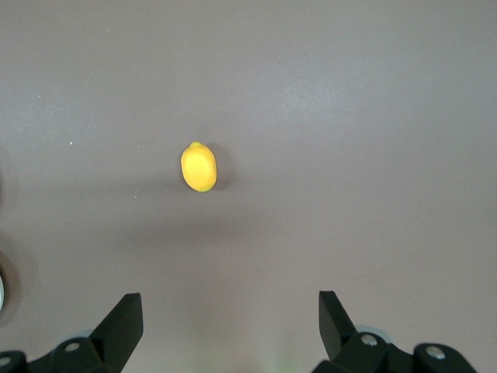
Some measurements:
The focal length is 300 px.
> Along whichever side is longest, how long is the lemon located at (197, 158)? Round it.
Around 0.09 meters, longest side.
